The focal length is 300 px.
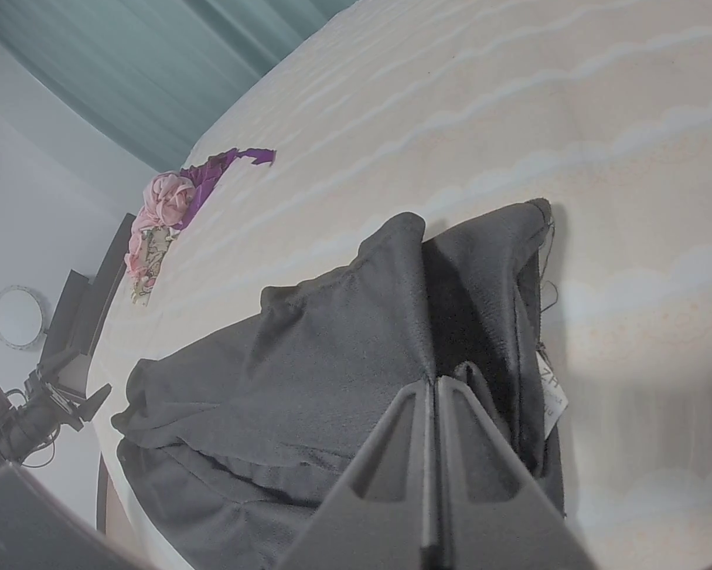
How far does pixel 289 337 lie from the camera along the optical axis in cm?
19.2

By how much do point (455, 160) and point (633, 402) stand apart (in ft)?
0.53

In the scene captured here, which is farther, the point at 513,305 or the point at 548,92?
the point at 548,92

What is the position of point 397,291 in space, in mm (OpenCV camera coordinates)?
(18, 3, 135)

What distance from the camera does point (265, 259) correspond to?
11.98 inches

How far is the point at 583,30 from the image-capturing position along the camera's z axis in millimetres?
133

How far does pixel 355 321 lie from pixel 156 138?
2.63 meters

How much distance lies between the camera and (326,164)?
0.30 meters

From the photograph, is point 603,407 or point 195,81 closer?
point 603,407

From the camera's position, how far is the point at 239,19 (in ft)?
3.82

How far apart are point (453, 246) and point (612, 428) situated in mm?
94

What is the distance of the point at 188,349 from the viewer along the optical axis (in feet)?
1.03

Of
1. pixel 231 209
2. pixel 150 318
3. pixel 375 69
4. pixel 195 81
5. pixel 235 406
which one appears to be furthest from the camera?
pixel 195 81

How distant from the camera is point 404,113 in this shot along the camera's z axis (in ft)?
0.78

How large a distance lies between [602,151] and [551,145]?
2.9 centimetres

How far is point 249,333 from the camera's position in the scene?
9.57 inches

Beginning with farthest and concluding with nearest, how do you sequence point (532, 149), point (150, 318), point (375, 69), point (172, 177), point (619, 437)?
1. point (172, 177)
2. point (150, 318)
3. point (375, 69)
4. point (532, 149)
5. point (619, 437)

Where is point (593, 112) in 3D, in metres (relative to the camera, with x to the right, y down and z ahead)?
(0.129, -0.093, 0.116)

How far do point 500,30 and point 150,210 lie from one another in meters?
0.81

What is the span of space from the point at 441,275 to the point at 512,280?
32mm

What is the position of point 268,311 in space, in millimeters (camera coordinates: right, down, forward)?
(-59, 18, 207)

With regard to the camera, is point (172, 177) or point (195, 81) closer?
point (172, 177)

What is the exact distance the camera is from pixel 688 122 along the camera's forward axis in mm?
76
